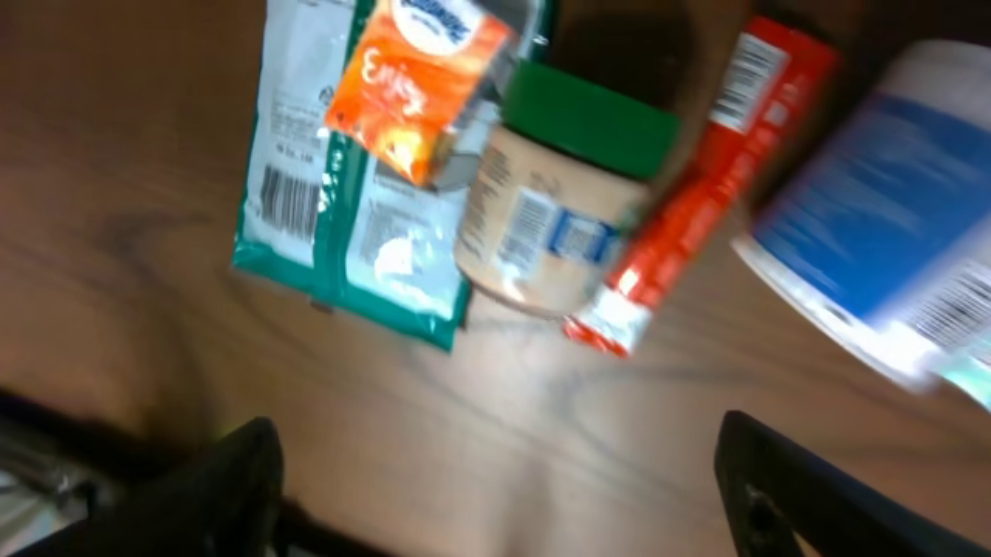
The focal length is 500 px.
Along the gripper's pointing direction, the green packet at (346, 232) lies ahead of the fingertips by 17 cm.
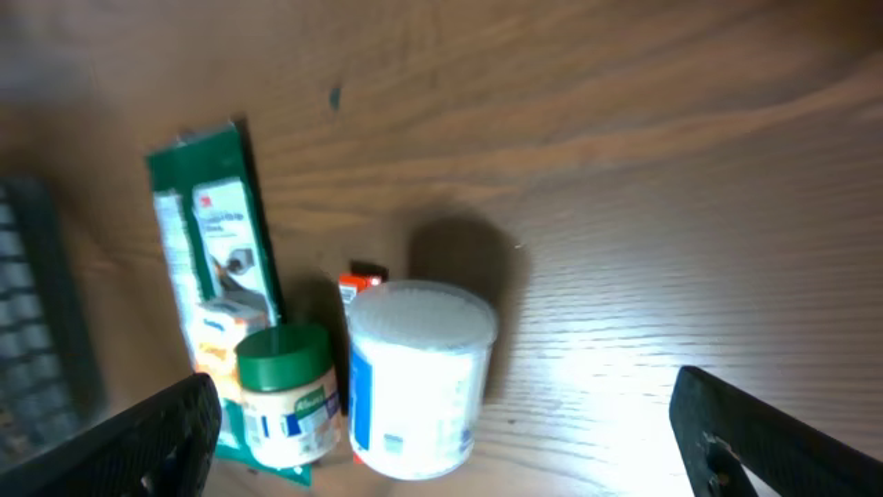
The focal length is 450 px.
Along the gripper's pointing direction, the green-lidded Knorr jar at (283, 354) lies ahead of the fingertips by 17 cm.
